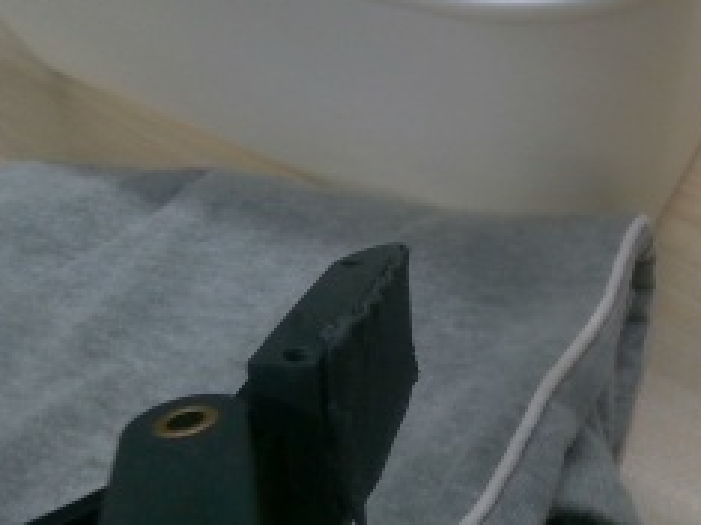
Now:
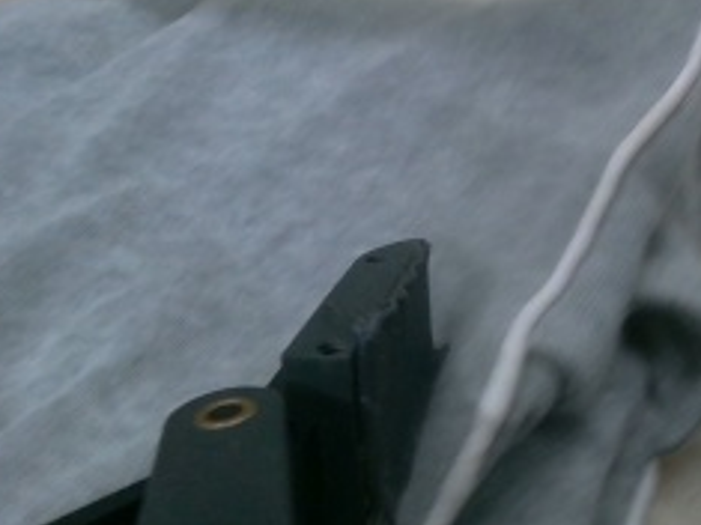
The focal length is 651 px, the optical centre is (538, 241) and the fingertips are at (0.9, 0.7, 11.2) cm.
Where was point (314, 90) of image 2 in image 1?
[287, 287]
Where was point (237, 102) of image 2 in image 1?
[215, 293]
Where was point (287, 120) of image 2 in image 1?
[262, 314]
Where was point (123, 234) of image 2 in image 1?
[104, 420]
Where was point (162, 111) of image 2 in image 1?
[146, 298]
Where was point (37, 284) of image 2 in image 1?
[20, 477]
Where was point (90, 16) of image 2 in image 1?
[80, 198]
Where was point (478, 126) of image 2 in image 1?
[434, 337]
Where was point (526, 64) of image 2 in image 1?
[473, 282]
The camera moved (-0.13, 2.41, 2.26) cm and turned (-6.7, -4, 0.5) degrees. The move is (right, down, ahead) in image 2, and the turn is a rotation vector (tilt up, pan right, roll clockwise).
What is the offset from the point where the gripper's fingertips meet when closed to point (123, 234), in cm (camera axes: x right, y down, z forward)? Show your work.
In image 1: (104, 420)
Lens distortion: small
With the camera's turn undone = (104, 420) rotated by (6.7, 4, -0.5) degrees = (177, 338)
Shift in y = 338 - 234 = 104 px
Pixels from centre = 338 - 241 = 97 px
Depth = (focal length × move down - pixels from centre × move ahead) / shift = (651 × 2.41 - 97 × 2.26) / 104 = (1568.91 - 219.22) / 104 = 1349.69 / 104 = 13.0 cm
Right of the camera = (x - centre x) × depth / focal length = (123 - 538) × 13.0 / 651 = -8.3 cm
Down from the camera = (y - centre y) × depth / focal length = (234 - 241) × 13.0 / 651 = -0.1 cm
From the fingertips = (right, down, depth) - fingertips = (-8.3, -0.1, 13.0) - (0.9, 0.7, 11.2) = (-9.2, -0.8, 1.8) cm
Would the fingertips close on that exact spot? no
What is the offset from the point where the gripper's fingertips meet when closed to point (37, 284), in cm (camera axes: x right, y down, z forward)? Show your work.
In image 1: (20, 477)
Lens distortion: small
With the camera's turn undone = (20, 477) rotated by (6.7, 4, -0.5) degrees = (107, 389)
Shift in y = 389 - 284 = 105 px
Pixels from centre = 389 - 241 = 148 px
Depth = (focal length × move down - pixels from centre × move ahead) / shift = (651 × 2.41 - 148 × 2.26) / 105 = (1568.91 - 334.48) / 105 = 1234.43 / 105 = 11.8 cm
Right of the camera = (x - centre x) × depth / focal length = (37 - 538) × 11.8 / 651 = -9.1 cm
Down from the camera = (y - centre y) × depth / focal length = (284 - 241) × 11.8 / 651 = 0.8 cm
From the fingertips = (right, down, depth) - fingertips = (-9.1, 0.8, 11.8) - (0.9, 0.7, 11.2) = (-10.0, 0.1, 0.6) cm
Would the fingertips close on that exact spot? no
